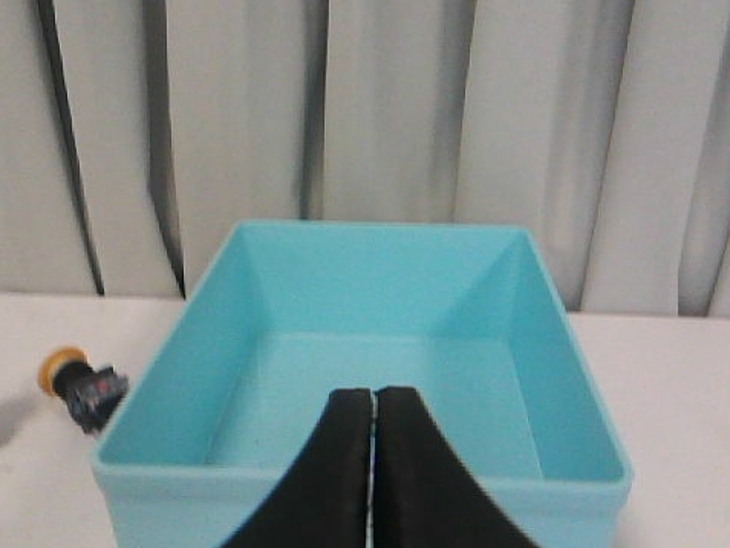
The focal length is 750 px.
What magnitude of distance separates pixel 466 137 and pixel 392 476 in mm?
557

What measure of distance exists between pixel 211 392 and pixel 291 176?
0.218m

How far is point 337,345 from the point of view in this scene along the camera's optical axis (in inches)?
24.41

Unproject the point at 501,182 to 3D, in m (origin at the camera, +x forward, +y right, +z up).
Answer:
(0.633, 0.115, 0.077)

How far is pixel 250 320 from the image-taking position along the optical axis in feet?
2.029

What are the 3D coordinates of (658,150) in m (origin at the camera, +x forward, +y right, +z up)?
(0.615, 0.240, 0.101)

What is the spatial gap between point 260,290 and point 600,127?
316 mm

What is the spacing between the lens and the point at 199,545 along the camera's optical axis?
34.7 cm

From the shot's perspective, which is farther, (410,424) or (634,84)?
(634,84)

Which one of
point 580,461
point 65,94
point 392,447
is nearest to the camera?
point 392,447

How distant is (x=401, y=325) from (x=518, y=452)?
6.63 inches

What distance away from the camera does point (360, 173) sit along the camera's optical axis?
63.6cm

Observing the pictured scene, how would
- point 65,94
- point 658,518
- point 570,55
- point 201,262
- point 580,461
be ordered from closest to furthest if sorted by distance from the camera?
point 580,461 < point 658,518 < point 570,55 < point 65,94 < point 201,262

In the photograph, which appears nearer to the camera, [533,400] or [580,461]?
[580,461]

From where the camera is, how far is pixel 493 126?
24.04 inches

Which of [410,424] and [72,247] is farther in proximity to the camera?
[72,247]

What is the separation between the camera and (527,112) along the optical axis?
603 mm

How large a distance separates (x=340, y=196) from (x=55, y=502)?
32.3 cm

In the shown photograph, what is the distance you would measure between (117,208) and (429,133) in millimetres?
278

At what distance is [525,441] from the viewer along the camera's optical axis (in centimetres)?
50.7

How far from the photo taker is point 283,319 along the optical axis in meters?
0.633

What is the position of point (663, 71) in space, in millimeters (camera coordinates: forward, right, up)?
(585, 232, 157)

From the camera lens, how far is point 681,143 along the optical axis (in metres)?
0.611
